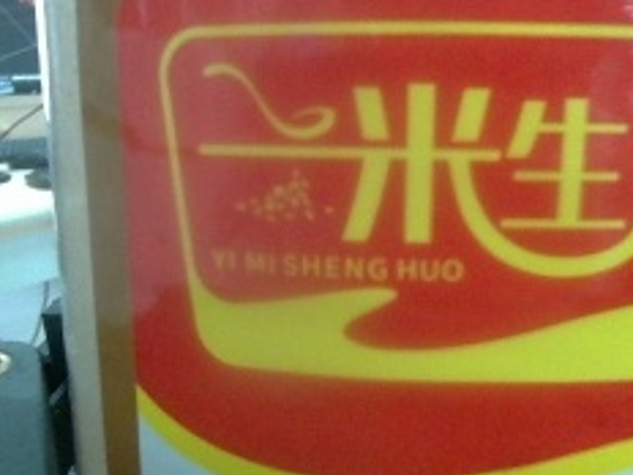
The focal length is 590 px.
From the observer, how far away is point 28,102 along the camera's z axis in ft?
5.27

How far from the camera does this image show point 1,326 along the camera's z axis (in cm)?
161.9

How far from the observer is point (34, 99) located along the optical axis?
160.1cm

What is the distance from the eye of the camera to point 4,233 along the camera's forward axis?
61.75 inches

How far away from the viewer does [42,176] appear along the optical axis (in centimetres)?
129.0
